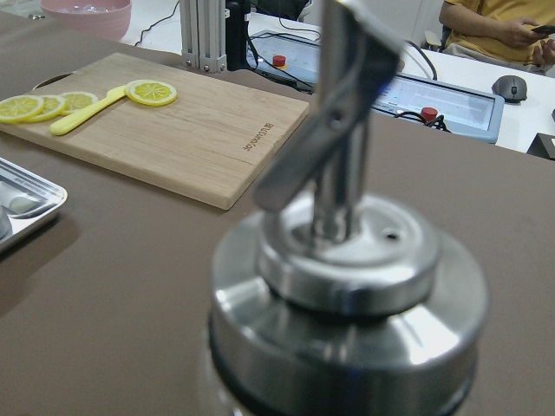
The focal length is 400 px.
Along the viewing direction, how far away is point column 10, row 281 in cm? Format: JSON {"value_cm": 31.3}
Find the real distance, not the image one, between point column 396, row 335 and point column 158, row 141. Report lengths in cm. Format: JSON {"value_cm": 38.1}
So how far is point column 459, row 198 from point column 10, row 281 in cm? Format: JSON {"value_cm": 43.4}
distance from camera to point column 158, row 141 in cm? Format: JSON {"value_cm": 45.2}
Could you check if point column 242, row 151 is closer to the camera than 22 centimeters? Format: JSON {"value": false}
Of point column 519, row 332 and point column 396, row 335, is the latter farther from the camera? Format: JSON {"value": false}
